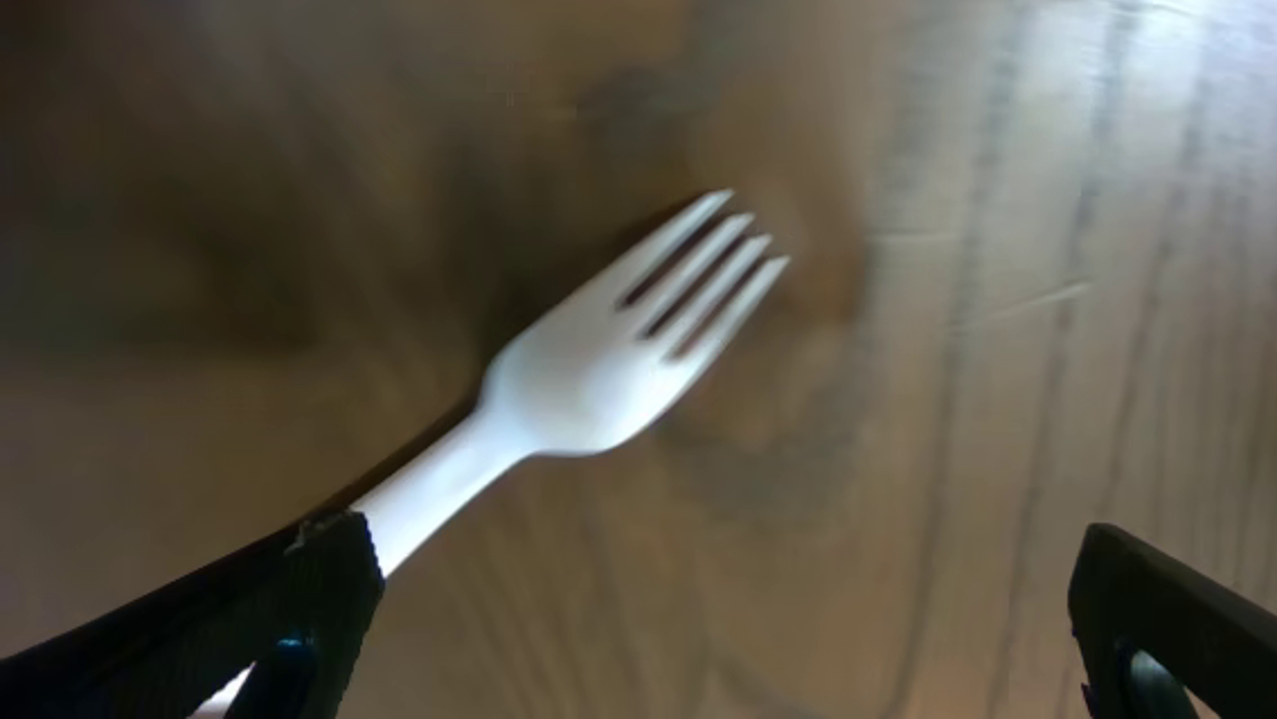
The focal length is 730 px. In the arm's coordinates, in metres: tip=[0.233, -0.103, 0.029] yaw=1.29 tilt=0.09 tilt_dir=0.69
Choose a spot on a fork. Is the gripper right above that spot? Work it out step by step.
Fork: at (597, 368)
Where the gripper would land: (697, 392)
Gap right in the picture: about -0.017 m
Gap up in the picture: about 0.009 m
Picture right, in the arm's axes = (cos(yaw), sin(yaw)) = (cos(1.29), sin(1.29)) = (0.277, 0.961)
Picture up, in the arm's axes = (-sin(yaw), cos(yaw)) = (-0.961, 0.277)
Move = gap right * picture right + gap up * picture up = -0.017 * (0.277, 0.961) + 0.009 * (-0.961, 0.277) = (-0.013, -0.014) m
Target = tip + move = (0.233, -0.103) + (-0.013, -0.014) = (0.220, -0.117) m
Length of the move = sqrt((-0.013)^2 + (-0.014)^2) = 0.019 m
Lined up (within 0.02 m)? 0.019 < 0.02, so yes
